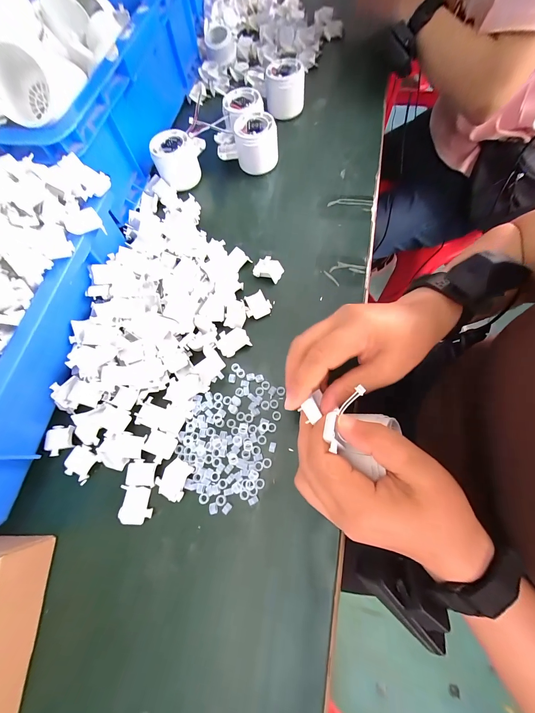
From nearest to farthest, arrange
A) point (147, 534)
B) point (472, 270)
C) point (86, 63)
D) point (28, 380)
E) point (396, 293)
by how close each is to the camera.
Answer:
point (472, 270), point (147, 534), point (28, 380), point (86, 63), point (396, 293)

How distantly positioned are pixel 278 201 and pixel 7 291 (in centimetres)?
32.7

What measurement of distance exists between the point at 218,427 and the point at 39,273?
22.1cm

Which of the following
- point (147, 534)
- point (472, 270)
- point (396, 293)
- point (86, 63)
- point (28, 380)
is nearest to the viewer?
point (472, 270)

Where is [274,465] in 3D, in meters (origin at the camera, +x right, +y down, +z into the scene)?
(0.006, 0.104, 0.254)

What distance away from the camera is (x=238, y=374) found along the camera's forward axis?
0.943ft

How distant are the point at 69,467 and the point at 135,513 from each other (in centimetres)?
8.3

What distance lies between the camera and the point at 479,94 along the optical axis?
1.609 ft

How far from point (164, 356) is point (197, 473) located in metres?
0.121

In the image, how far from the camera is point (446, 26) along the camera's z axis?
413mm

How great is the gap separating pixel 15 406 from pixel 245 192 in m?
0.377

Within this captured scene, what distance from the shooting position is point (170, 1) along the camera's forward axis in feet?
1.232

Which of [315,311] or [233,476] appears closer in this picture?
[233,476]

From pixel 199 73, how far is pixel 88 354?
1.718 ft

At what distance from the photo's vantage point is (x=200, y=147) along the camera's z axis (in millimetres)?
393

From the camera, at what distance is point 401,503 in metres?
0.161

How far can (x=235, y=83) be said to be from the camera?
1.576 feet

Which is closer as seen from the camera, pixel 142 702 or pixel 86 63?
pixel 142 702

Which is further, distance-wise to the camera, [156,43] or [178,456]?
[156,43]

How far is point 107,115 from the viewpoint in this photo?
0.312m

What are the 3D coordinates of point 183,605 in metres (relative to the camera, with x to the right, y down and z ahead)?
(-0.071, 0.211, 0.227)

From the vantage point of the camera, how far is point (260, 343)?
30.0 centimetres

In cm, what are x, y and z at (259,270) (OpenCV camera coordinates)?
(-1.0, -10.4, 32.5)
